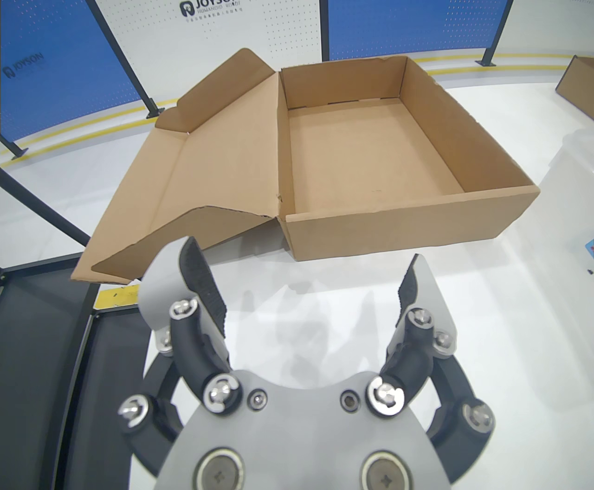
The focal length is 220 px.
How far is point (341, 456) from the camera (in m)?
0.05
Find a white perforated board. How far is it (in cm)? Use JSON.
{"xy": [172, 43], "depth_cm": 130.1}
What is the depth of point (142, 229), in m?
0.30
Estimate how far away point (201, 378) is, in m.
0.07
